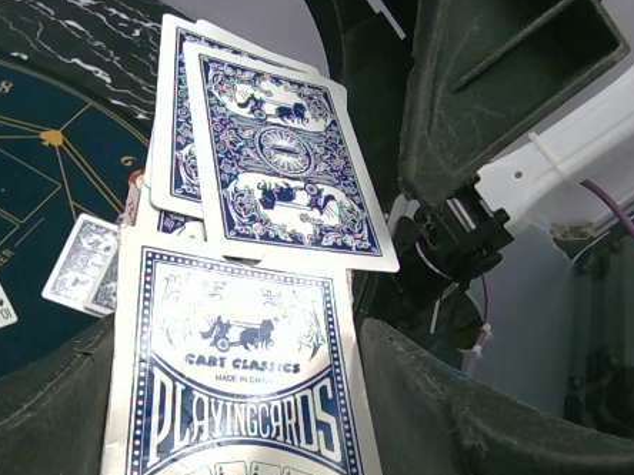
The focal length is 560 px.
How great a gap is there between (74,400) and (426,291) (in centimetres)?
54.6

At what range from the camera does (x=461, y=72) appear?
0.580 ft

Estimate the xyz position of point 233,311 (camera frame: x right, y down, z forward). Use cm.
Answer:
(-2.1, 1.9, 13.8)

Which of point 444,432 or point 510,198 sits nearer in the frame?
point 444,432

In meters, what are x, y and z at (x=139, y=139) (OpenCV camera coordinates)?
(-0.193, -0.107, 0.594)

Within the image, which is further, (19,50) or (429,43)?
(19,50)

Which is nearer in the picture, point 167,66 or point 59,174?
point 167,66

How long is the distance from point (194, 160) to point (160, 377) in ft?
0.221

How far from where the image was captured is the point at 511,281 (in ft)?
2.461

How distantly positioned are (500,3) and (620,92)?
373 millimetres

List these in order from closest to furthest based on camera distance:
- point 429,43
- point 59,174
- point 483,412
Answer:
point 483,412, point 429,43, point 59,174

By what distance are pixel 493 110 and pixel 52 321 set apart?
38.1cm

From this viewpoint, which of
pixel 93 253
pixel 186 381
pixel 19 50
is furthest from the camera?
pixel 19 50

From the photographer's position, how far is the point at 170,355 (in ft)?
0.405

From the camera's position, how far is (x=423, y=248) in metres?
0.590

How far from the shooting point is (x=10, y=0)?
644 millimetres

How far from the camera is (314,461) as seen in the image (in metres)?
0.125

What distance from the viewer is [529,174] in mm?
525

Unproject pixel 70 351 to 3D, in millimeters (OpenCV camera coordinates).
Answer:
(-50, 23, 108)

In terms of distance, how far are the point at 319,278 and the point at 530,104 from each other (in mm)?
88

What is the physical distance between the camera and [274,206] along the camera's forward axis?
16.6 cm

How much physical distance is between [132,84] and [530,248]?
1.893 ft

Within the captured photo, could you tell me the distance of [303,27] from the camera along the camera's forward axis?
785mm
